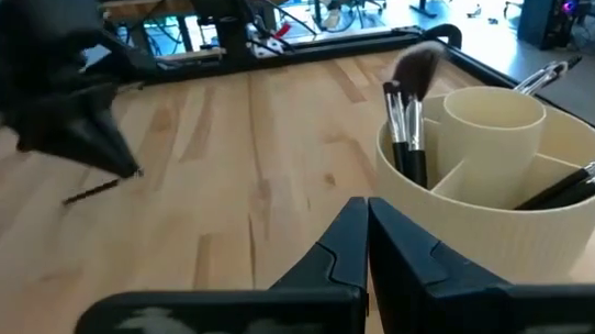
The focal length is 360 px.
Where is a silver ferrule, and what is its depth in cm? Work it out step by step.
Pixel: (414, 109)
Endpoints: (413, 99), (416, 149)
Span in the image = √((416 − 413)² + (149 − 99)²) = 50 px
Actual span ≈ 3.8 cm
Distance = focal length × actual span / span in the image = 360 × 3.8 / 50 = 27.4 cm
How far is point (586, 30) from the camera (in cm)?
309.2
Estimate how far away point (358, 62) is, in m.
0.658
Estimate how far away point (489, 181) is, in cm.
23.5
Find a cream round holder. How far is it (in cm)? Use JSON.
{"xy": [527, 244], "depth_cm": 19.4}
